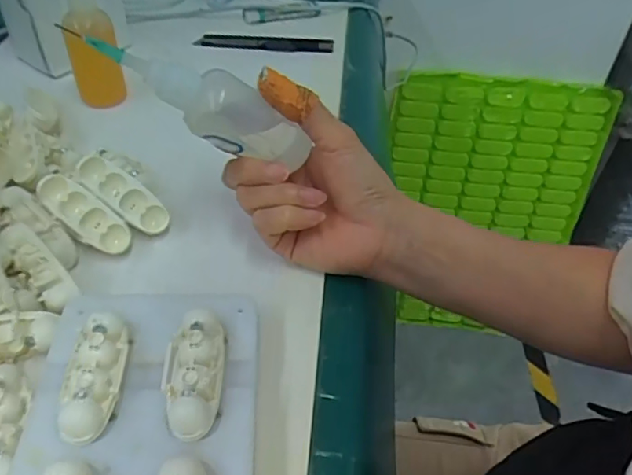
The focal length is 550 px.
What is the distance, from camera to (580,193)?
3.673ft

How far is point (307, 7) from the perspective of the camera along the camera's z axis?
58.2 centimetres

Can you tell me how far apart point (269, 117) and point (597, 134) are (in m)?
0.930

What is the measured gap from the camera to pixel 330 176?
1.028 feet

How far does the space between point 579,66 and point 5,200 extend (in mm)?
954

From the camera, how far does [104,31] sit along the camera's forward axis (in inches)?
16.68

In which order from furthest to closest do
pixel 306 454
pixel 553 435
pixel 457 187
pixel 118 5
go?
pixel 457 187
pixel 118 5
pixel 553 435
pixel 306 454

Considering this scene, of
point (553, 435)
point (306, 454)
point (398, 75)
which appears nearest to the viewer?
point (306, 454)

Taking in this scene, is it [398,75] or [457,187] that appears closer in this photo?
[398,75]

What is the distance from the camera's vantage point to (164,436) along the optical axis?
0.240 metres

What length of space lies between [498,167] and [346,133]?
0.849m

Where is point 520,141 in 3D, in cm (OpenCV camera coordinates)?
(38.8, -18.3, 105.3)

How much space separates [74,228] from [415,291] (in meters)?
0.207

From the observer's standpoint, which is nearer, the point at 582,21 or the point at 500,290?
the point at 500,290

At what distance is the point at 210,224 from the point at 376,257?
0.364 feet

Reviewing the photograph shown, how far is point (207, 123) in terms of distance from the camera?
11.45 inches

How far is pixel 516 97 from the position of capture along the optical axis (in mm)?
1007

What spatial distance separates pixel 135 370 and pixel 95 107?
259mm

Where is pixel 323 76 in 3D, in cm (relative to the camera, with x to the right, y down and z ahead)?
(0.8, -16.1, 55.6)

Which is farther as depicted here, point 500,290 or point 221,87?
point 500,290

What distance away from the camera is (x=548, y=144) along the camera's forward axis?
1.062 meters

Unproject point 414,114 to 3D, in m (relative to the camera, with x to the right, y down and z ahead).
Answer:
(0.184, -0.228, 1.028)

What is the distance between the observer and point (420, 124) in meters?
1.039
